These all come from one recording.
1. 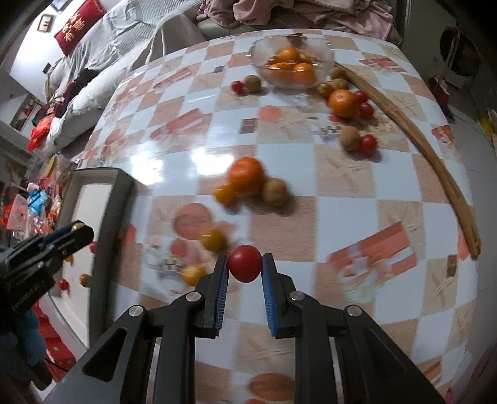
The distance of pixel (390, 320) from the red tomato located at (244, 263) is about 163mm.
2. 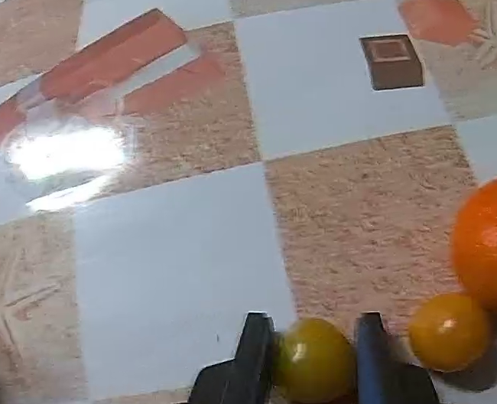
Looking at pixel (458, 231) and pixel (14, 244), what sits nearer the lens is pixel (458, 231).
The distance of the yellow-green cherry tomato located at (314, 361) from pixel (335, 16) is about 128mm.
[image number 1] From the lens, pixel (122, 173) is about 227mm away.
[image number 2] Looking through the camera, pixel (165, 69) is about 170mm away.
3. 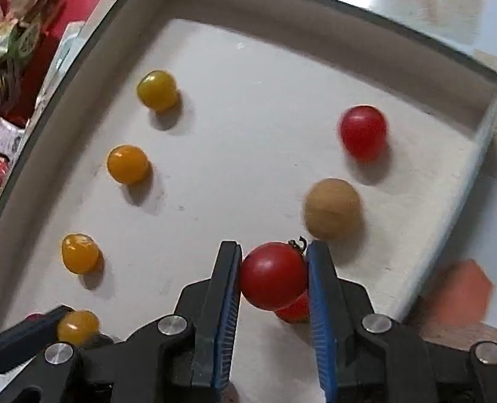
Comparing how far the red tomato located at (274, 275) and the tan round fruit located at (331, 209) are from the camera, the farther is the tan round fruit.
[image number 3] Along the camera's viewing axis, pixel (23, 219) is 216mm out.
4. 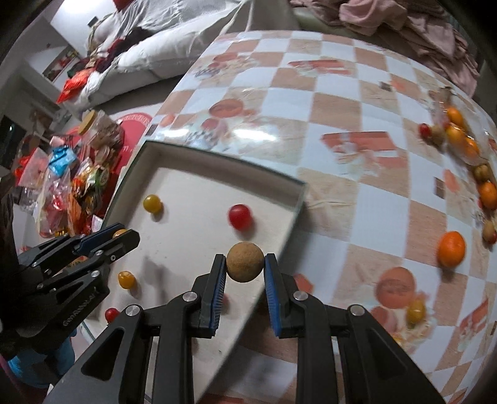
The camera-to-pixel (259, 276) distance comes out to 166mm.
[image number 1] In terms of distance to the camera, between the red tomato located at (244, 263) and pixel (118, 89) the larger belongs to pixel (118, 89).
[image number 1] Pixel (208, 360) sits 157mm from the camera.
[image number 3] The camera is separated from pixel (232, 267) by 109mm.
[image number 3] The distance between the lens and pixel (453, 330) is 143mm.
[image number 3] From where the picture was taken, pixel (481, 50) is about 154mm away.
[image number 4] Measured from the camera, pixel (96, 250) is 120mm away.
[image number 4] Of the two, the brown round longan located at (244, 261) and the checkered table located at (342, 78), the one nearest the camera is the brown round longan.
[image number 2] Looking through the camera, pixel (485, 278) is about 103mm away.
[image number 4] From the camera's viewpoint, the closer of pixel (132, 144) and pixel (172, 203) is pixel (172, 203).
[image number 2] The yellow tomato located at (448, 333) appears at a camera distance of 106mm.
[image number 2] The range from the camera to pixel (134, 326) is 134mm.
